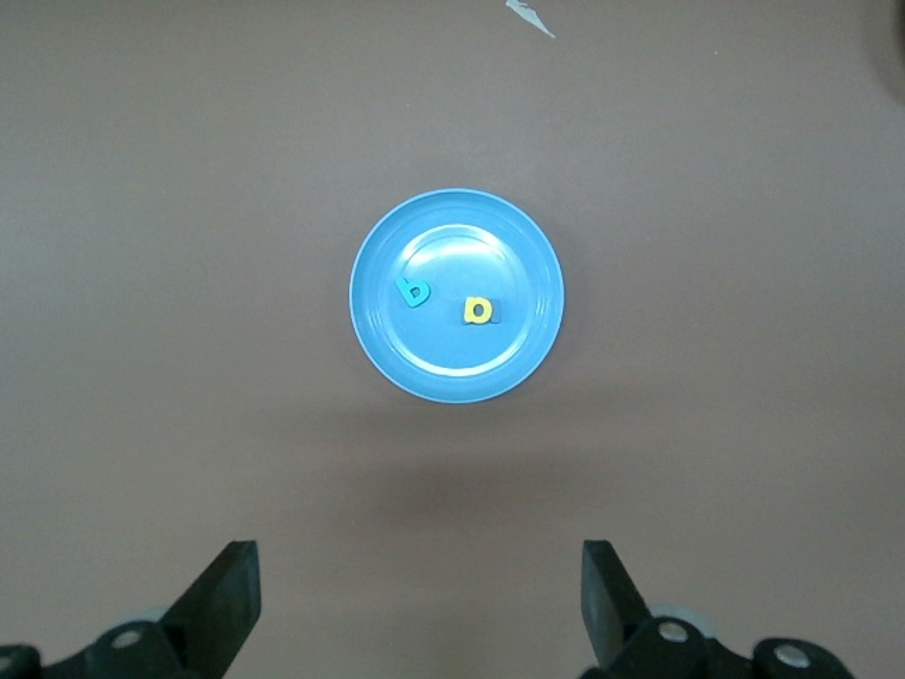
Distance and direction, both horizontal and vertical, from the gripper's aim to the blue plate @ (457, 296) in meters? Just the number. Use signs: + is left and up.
-0.010, 0.078

